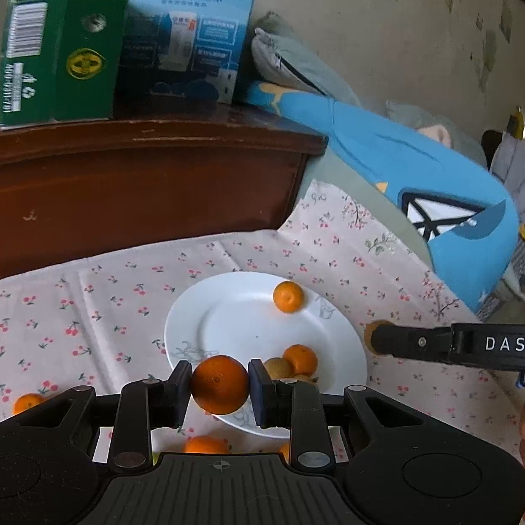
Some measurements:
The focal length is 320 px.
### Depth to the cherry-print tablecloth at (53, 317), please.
Roughly 28.5 centimetres.

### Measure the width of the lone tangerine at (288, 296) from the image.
Roughly 3.4 centimetres.

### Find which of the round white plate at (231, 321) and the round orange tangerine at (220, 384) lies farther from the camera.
The round white plate.

